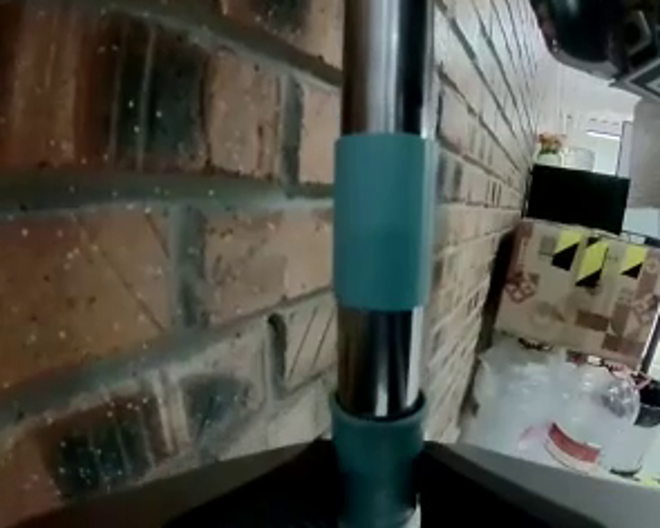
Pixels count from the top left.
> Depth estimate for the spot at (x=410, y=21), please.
7 centimetres or so.
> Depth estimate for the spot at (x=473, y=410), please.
93 centimetres or so.
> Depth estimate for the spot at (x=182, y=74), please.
11 centimetres or so.
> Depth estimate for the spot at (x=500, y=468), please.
7 centimetres or so.
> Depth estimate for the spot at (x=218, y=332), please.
15 centimetres or so.
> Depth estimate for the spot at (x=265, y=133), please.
14 centimetres or so.
